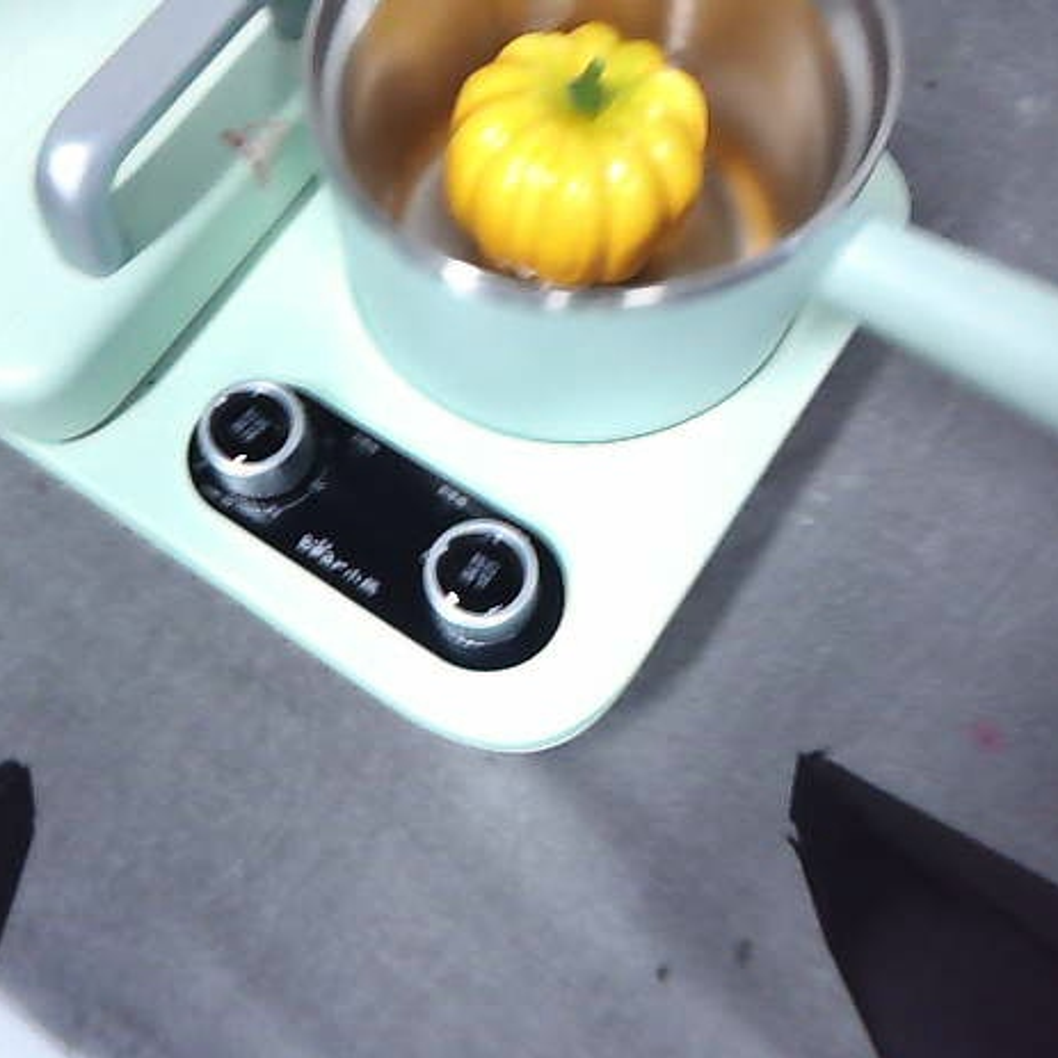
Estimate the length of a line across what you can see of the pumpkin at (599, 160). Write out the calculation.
True span: about 8.0 cm
Endpoints: (450, 121), (699, 187)
Apparent span = sqrt((699 - 450)^2 + (187 - 121)^2) = 258 px
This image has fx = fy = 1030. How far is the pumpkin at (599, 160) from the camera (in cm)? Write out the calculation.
Distance = focal length * true span / apparent span = 1030 * 8.0 / 258 = 31.9 cm
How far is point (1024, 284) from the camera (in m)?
0.27
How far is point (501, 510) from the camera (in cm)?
32.5
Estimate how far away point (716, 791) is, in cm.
34.3
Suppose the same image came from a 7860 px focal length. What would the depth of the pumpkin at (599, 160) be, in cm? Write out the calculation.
Distance = focal length * true span / apparent span = 7860 * 8.0 / 258 = 243.7 cm
